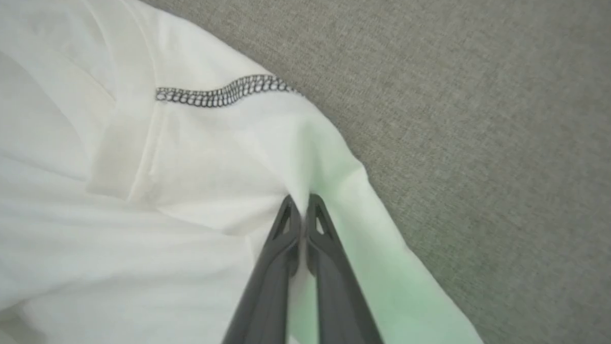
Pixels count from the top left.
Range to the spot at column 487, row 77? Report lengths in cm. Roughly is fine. 11
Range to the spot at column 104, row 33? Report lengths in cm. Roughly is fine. 11
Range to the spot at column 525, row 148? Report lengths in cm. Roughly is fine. 11
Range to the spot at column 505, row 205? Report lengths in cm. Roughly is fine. 11
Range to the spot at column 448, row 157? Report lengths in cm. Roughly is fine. 11
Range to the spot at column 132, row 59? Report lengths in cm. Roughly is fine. 11
